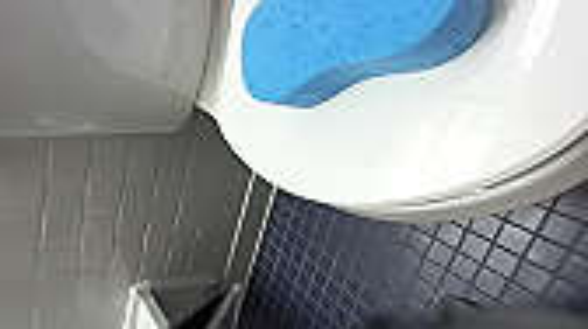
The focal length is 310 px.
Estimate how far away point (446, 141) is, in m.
0.257
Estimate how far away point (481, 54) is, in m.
0.240
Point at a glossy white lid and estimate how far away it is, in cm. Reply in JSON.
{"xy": [421, 148], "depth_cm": 26.9}
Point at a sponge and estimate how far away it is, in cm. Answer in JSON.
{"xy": [351, 43], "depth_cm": 25.9}
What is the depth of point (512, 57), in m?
0.227
